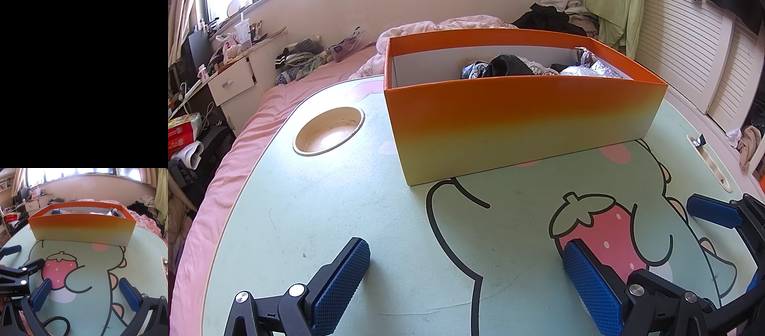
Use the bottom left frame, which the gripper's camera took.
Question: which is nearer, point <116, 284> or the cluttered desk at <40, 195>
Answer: point <116, 284>

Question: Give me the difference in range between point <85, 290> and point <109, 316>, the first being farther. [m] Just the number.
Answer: 0.030

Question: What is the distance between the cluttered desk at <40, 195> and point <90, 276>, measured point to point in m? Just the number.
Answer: 1.488

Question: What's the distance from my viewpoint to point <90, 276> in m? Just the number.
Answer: 0.121

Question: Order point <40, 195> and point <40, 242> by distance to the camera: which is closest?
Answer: point <40, 242>

